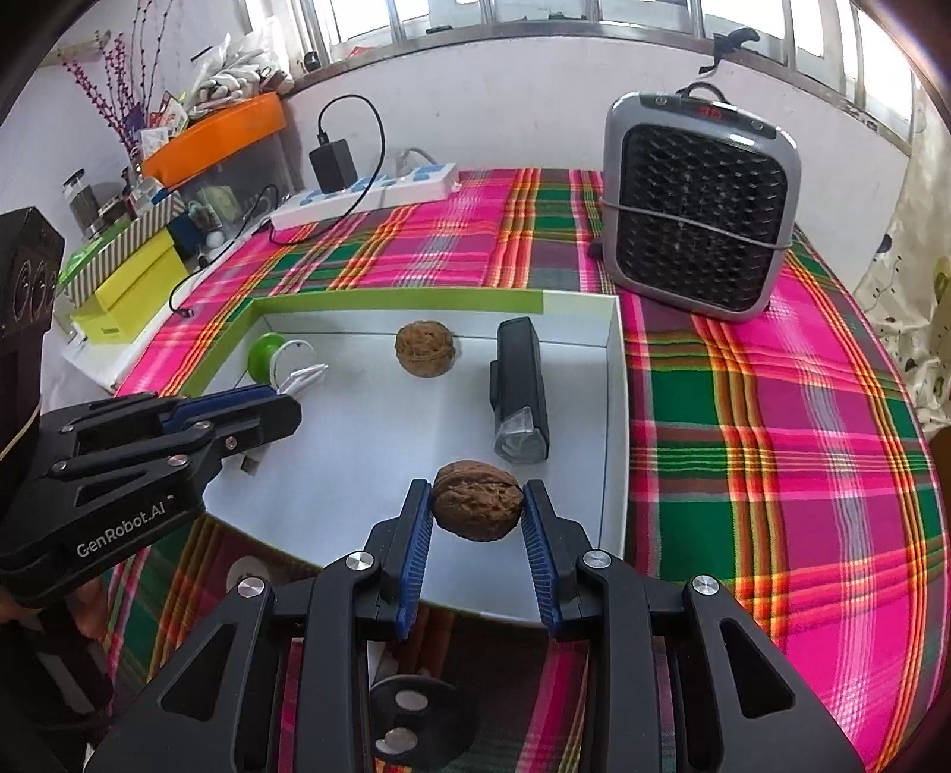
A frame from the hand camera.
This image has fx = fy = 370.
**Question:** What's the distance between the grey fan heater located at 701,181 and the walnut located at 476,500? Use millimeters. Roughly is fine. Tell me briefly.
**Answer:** Close to 183 millimeters.

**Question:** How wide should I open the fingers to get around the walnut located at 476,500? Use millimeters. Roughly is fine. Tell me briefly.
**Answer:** That'd be about 28 millimeters.

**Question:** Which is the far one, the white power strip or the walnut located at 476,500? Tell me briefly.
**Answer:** I think the white power strip.

